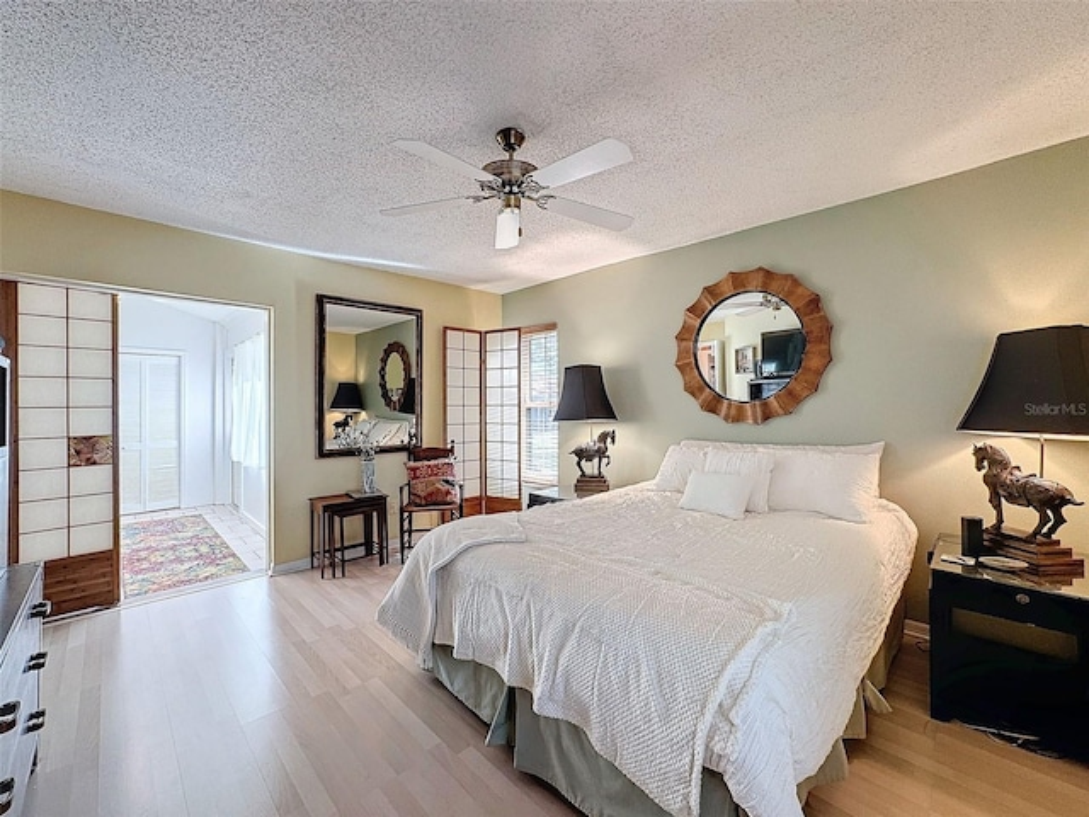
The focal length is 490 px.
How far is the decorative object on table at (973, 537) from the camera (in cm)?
225.8
